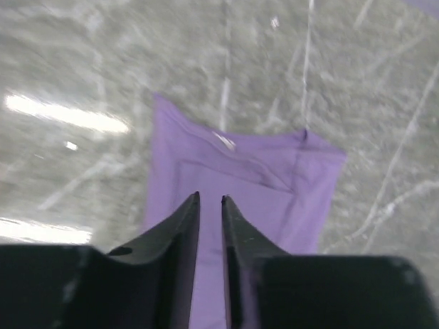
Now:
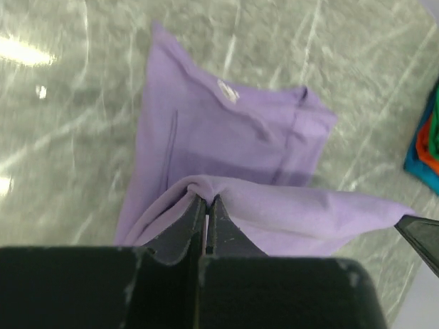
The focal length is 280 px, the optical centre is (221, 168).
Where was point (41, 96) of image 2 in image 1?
[70, 148]
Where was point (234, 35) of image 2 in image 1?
[227, 78]
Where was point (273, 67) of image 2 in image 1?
[270, 99]
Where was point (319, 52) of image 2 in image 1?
[317, 79]
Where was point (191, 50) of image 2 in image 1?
[189, 96]
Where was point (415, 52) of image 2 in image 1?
[437, 60]
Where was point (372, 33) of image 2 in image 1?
[376, 51]
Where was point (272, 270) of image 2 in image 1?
on the gripper
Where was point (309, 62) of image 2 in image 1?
[309, 89]
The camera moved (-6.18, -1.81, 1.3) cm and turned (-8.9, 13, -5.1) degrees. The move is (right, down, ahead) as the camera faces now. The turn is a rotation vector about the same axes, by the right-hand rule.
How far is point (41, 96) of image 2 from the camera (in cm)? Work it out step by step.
Same point in image 1: (70, 148)
Lens distortion: small
Without the rotation = (70, 148) rotated by (8.9, -13, 5.1) degrees = (-27, 76)
Disparity in x = -27 − 41 = -68 px
Pixels from centre = -27 − 221 = -248 px
Depth = (focal length × move right − pixels from centre × move ahead) ÷ disparity = (280 × (-6.18) − (-248) × 1.3) ÷ (-68) = (-1730.4 − (-322.4)) ÷ (-68) = -1408 ÷ (-68) = 20.7 cm
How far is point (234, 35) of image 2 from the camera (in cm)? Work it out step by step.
Same point in image 1: (227, 78)
Lens distortion: small
Without the rotation = (227, 78) rotated by (8.9, -13, 5.1) degrees = (172, 23)
Disparity in x = 172 − 234 = -62 px
Pixels from centre = 172 − 221 = -49 px
Depth = (focal length × move right − pixels from centre × move ahead) ÷ disparity = (280 × (-6.18) − (-49) × 1.3) ÷ (-62) = (-1730.4 − (-63.7)) ÷ (-62) = -1666.7 ÷ (-62) = 26.9 cm
